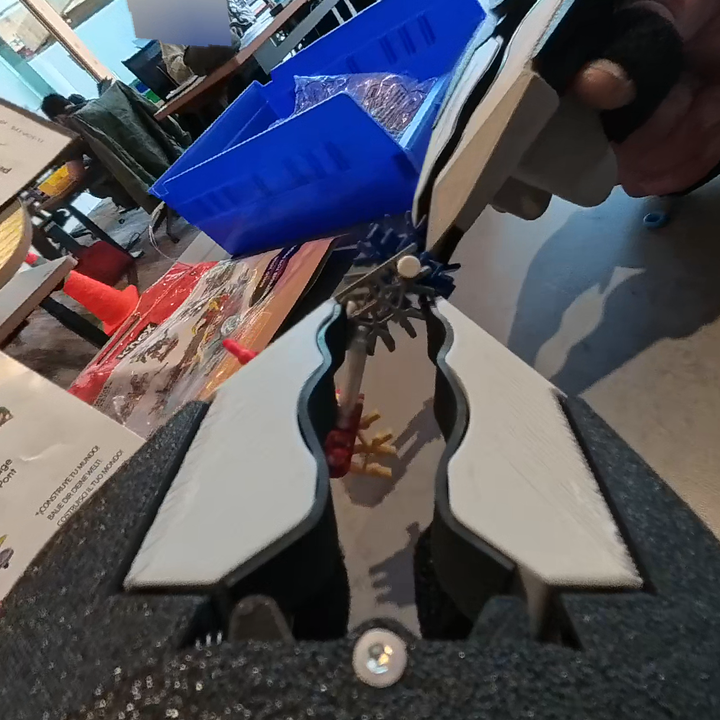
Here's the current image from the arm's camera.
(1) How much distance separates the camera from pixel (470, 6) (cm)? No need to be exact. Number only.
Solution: 41
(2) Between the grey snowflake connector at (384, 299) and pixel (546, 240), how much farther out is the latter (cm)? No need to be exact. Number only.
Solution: 12
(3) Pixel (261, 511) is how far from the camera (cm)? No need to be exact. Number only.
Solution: 7
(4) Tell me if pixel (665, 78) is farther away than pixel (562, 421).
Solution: yep
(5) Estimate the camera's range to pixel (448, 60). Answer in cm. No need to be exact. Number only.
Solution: 45
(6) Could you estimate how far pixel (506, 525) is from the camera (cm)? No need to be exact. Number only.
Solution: 7
